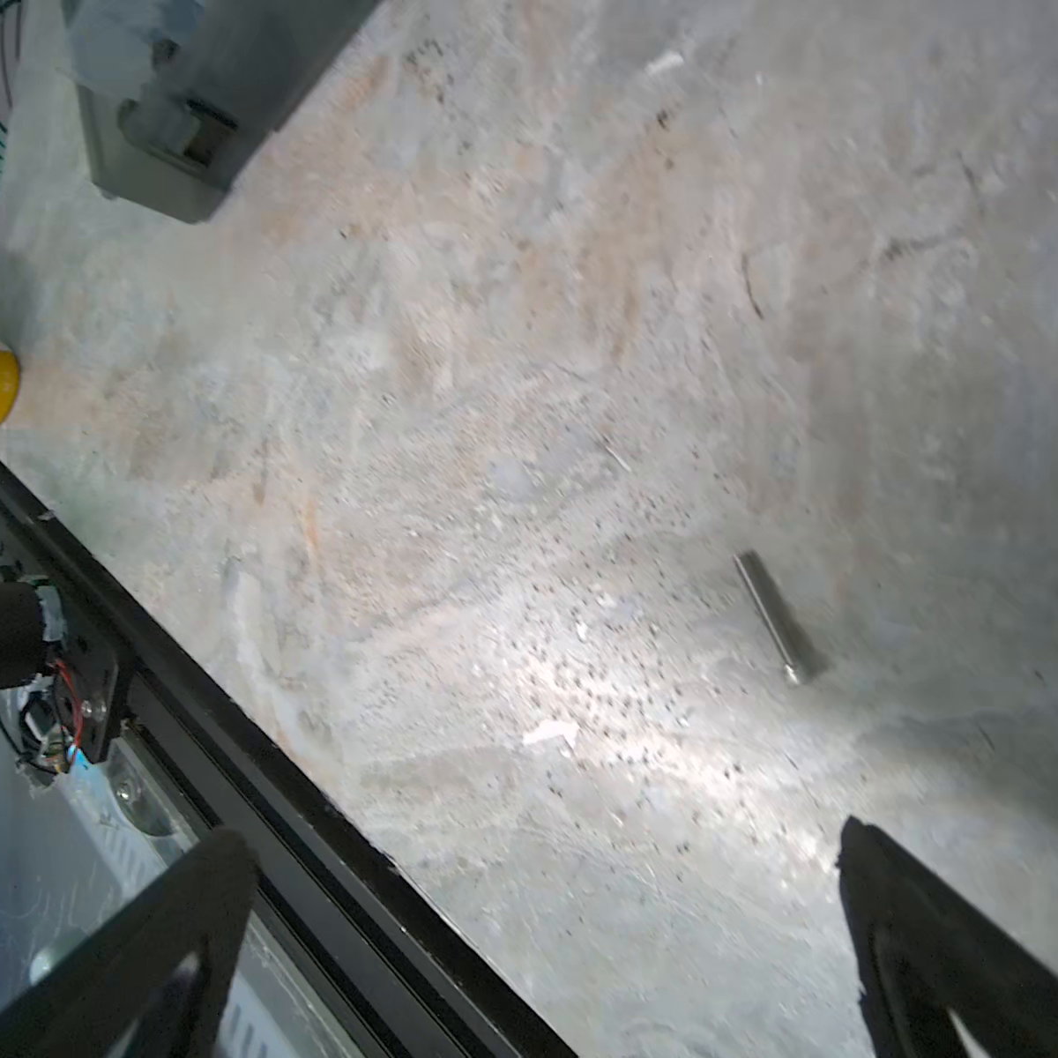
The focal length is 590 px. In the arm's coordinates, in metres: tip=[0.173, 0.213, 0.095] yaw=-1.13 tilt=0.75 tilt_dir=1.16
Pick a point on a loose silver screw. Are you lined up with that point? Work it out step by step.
Loose silver screw: pixel (778, 618)
Where the gripper would land if it went straight down: (697, 731)
Error right in the picture ≈ 0.023 m
Error up in the picture ≈ 0.031 m
Picture right, in the arm's axes = (cos(yaw), sin(yaw)) = (cos(-1.13), sin(-1.13)) = (0.427, -0.904)
Picture up, in the arm's axes = (-sin(yaw), cos(yaw)) = (0.904, 0.427)
Move = error right * picture right + error up * picture up = 0.023 * (0.427, -0.904) + 0.031 * (0.904, 0.427) = (0.038, -0.008) m
Goal = tip + move = (0.173, 0.213) + (0.038, -0.008) = (0.211, 0.205) m
Length of the move = sqrt(0.038^2 + (-0.008)^2) = 0.039 m
Lined up (within 0.02 m)? 0.039 >= 0.02, so no
